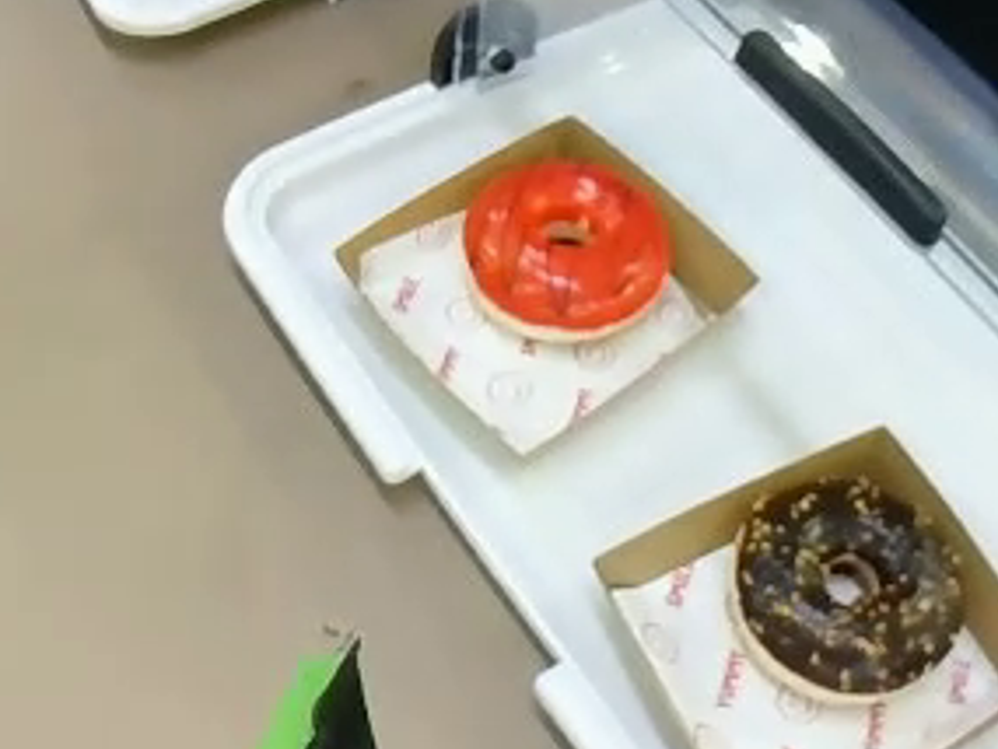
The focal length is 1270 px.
Q: For a two-finger grasp, how wide is the chocolate donut at pixel 849,582? (in centimetres) No need to be exact. Just the number.
A: 9
Q: The red glazed donut at pixel 569,250: how wide? (in centimetres) No need to be exact. Just the number.
A: 9
Q: Between the red glazed donut at pixel 569,250 and the chocolate donut at pixel 849,582, how far is it? (in centimetres) No need to be exact. Just the number.
A: 19
Q: What distance separates the chocolate donut at pixel 849,582 from the camera? (in centimetres) No need to be exact. Just the number.
A: 49
Q: the depth at the red glazed donut at pixel 569,250? (in centimetres) No need to be exact. Just the number.
A: 55
